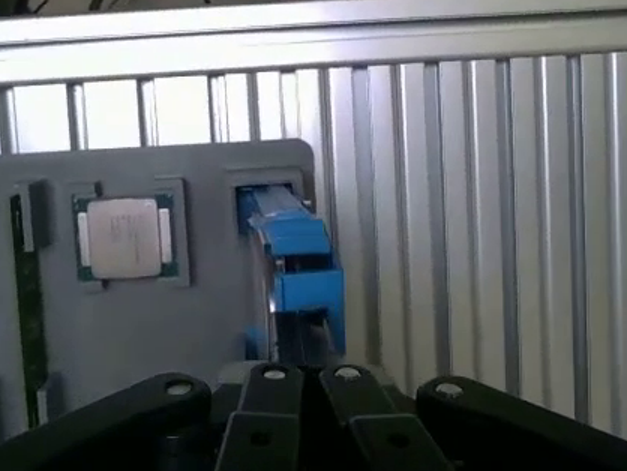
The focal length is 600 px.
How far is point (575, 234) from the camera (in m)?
0.341
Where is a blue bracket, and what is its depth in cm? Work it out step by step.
Pixel: (308, 284)
Edges: (274, 277), (332, 252)
Size in the image = √((332 − 274)² + (277 − 252)²) = 63 px
True size ≈ 1.9 cm
Distance = focal length × true size / size in the image = 600 × 1.9 / 63 = 18.1 cm
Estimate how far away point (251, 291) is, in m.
0.328
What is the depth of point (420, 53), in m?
0.336
